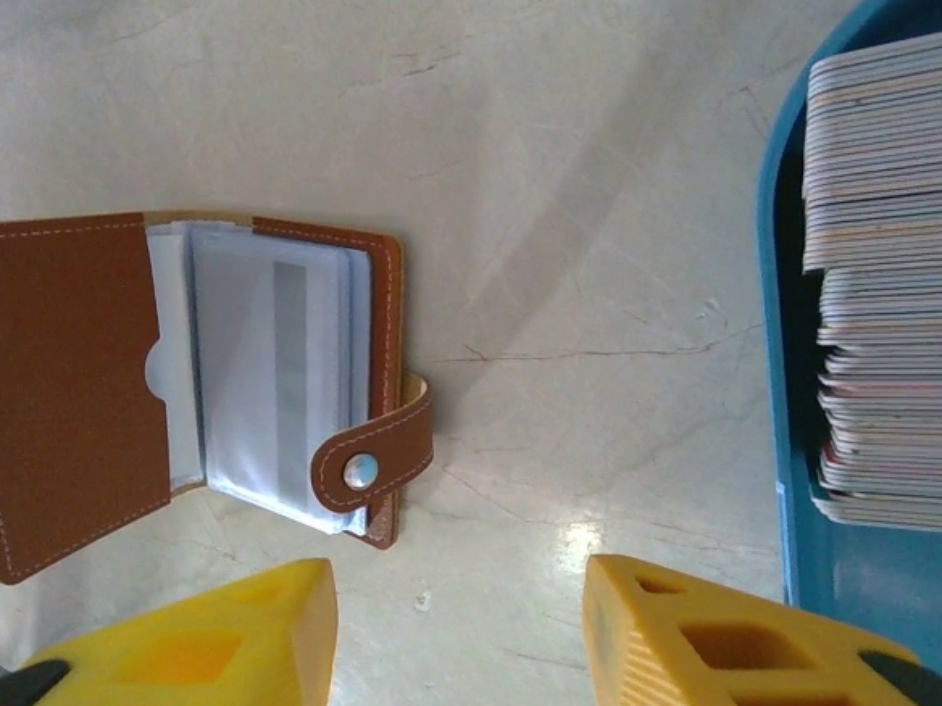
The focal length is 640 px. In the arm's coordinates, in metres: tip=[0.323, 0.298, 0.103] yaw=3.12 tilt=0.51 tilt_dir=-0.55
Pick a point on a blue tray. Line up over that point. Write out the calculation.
Blue tray: pixel (897, 584)
Going straight down, the gripper lands at: (599, 417)
Gap right in the image ≈ 0.071 m
Gap up in the image ≈ -0.030 m
Image right, in the arm's axes = (cos(yaw), sin(yaw)) = (cos(3.12), sin(3.12)) = (-1.000, 0.022)
Image up, in the arm's axes = (-sin(yaw), cos(yaw)) = (-0.022, -1.000)
Move = gap right × image right + gap up × image up = 0.071 × (-1.000, 0.022) + (-0.030) × (-0.022, -1.000) = (-0.070, 0.032) m
Goal = tip + move = (0.323, 0.298) + (-0.070, 0.032) = (0.253, 0.330) m
Length of the move = √((-0.070)² + 0.032²) = 0.077 m
Lined up already (within 0.02 m)? 0.077 ≥ 0.02, so no
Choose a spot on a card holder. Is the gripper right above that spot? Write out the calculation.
Card holder: pixel (58, 318)
Going straight down, the gripper lands at: (599, 417)
Gap right in the image ≈ -0.137 m
Gap up in the image ≈ 0.028 m
Image right, in the arm's axes = (cos(yaw), sin(yaw)) = (cos(3.12), sin(3.12)) = (-1.000, 0.022)
Image up, in the arm's axes = (-sin(yaw), cos(yaw)) = (-0.022, -1.000)
Move = gap right × image right + gap up × image up = -0.137 × (-1.000, 0.022) + 0.028 × (-0.022, -1.000) = (0.136, -0.031) m
Goal = tip + move = (0.323, 0.298) + (0.136, -0.031) = (0.459, 0.267) m
Length of the move = √(0.136² + (-0.031)²) = 0.139 m
Lined up (within 0.02 m)? 0.139 ≥ 0.02, so no
